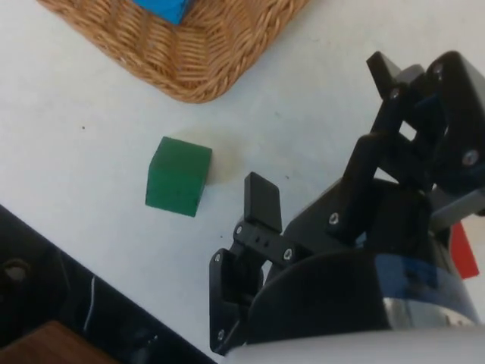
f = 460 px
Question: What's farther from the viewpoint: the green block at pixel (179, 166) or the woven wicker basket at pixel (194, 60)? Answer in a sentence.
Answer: Comparing the green block at pixel (179, 166) with the woven wicker basket at pixel (194, 60), the object at greater depth is the green block.

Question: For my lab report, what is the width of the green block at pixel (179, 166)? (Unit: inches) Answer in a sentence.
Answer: For the green block at pixel (179, 166), the width is 2.0 in.

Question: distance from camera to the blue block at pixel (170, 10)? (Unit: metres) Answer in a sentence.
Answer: Looking through the camera, the blue block at pixel (170, 10) is about 0.299 m away.

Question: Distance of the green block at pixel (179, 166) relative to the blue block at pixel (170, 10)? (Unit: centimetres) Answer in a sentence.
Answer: The actual distance between the blue block at pixel (170, 10) and the green block at pixel (179, 166) is close to 14.9 cm.

